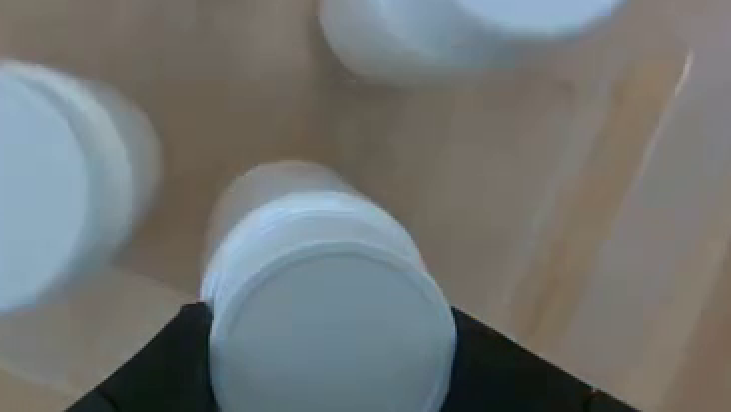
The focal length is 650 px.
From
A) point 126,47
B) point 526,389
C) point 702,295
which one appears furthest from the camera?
point 702,295

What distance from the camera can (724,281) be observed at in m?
0.20

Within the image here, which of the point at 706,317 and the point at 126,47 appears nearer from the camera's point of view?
the point at 126,47

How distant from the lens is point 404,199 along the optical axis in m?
0.18

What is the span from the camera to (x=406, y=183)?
17.7cm

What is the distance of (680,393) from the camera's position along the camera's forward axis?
20.4 cm

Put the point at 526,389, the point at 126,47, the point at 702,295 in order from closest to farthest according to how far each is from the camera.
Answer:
the point at 526,389
the point at 126,47
the point at 702,295

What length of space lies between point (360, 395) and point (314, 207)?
0.102ft

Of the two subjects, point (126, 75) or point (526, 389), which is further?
point (126, 75)

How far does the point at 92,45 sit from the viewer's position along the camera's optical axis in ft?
0.51

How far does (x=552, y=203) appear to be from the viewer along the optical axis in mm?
188

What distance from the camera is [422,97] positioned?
0.574 feet

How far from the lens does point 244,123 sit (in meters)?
0.17

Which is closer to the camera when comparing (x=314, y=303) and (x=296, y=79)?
(x=314, y=303)

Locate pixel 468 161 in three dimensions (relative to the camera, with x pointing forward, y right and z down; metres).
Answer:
(0.181, 0.027, -0.012)

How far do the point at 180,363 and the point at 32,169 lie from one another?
3.7 centimetres

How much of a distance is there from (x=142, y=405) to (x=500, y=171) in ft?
0.44

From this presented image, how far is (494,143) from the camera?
7.18 inches

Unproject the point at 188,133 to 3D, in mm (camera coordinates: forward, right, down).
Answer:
(163, -46, -19)

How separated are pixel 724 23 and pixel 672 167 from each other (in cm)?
4.1

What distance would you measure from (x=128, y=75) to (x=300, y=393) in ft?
0.34

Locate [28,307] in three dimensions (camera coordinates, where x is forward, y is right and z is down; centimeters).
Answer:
(9.1, -5.1, 1.5)

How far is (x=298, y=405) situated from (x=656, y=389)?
14.9 centimetres
